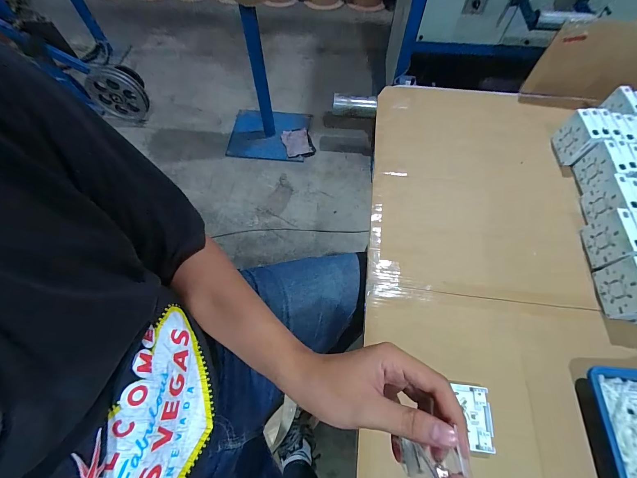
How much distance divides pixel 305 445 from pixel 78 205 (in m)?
0.91

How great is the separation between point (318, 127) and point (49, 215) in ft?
5.58

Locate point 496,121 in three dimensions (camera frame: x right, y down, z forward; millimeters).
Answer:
(456, -302, 752)

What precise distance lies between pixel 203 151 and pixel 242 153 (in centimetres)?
23.5

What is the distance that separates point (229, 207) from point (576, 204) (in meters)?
1.34

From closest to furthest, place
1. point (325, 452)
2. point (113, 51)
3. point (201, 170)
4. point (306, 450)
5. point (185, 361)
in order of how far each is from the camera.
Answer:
point (185, 361), point (306, 450), point (325, 452), point (201, 170), point (113, 51)

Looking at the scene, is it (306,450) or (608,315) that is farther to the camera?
(306,450)

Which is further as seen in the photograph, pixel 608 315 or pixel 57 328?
pixel 608 315

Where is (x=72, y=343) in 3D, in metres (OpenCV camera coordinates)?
(-0.177, 0.075, 0.211)

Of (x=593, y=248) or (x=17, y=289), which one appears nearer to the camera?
(x=17, y=289)

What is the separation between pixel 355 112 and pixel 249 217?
2.504ft

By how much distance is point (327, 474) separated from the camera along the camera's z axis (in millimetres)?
1023

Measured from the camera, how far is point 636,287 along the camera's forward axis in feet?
1.55

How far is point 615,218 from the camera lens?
0.53 metres

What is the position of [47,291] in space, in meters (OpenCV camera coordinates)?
(-0.185, 0.036, 0.200)

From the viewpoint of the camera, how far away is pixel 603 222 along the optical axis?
55.3 centimetres

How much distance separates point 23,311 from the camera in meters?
0.19

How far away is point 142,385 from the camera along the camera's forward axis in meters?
0.27

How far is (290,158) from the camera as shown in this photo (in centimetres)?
163.8

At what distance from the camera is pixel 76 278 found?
220 millimetres

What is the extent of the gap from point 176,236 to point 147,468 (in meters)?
0.23

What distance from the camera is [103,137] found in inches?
9.94

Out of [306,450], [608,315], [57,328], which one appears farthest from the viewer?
[306,450]
